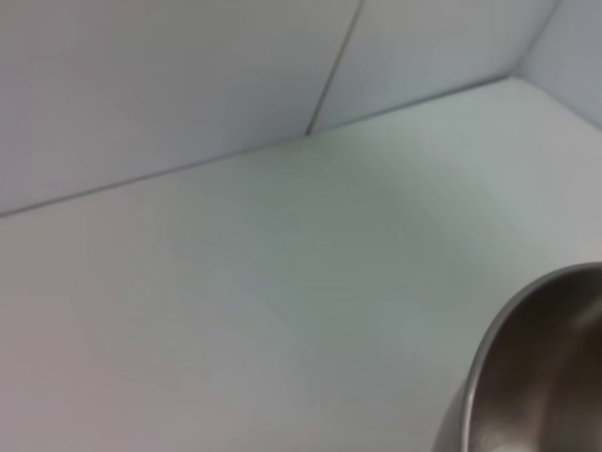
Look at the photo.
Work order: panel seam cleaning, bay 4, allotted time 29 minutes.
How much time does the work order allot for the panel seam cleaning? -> The work order allots 29 minutes for the panel seam cleaning.
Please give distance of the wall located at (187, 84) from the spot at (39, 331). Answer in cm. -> approx. 17.1 cm
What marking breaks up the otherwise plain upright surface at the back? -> A thin dark seam line
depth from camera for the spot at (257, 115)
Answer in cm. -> approx. 43.4 cm
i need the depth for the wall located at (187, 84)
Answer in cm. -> approx. 36.4 cm
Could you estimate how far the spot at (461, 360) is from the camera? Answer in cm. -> approx. 37.2 cm
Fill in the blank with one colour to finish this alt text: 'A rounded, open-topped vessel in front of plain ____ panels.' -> White
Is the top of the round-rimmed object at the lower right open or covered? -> Open
